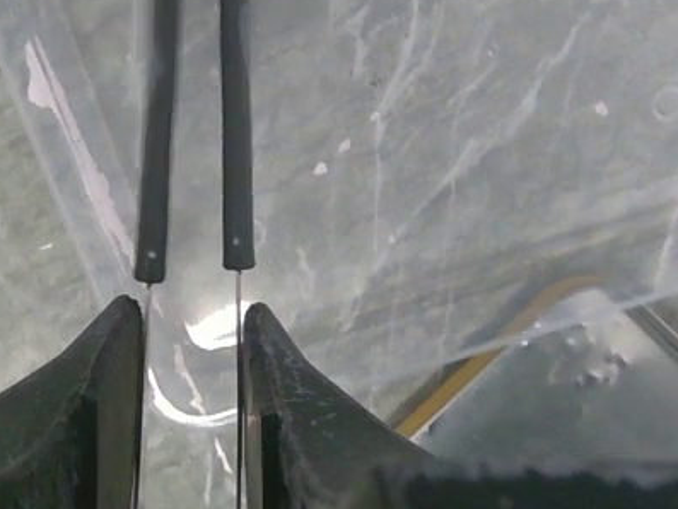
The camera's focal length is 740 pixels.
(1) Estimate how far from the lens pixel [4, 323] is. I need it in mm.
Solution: 241 millimeters from the camera.
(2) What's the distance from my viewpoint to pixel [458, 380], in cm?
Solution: Its depth is about 28.2 centimeters.
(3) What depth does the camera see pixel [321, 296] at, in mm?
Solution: It's roughly 260 millimeters from the lens.
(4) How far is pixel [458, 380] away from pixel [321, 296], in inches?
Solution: approx 2.5 inches
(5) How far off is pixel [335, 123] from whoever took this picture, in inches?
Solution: About 9.4 inches from the camera.
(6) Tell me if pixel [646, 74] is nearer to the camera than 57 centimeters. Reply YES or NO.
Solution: YES
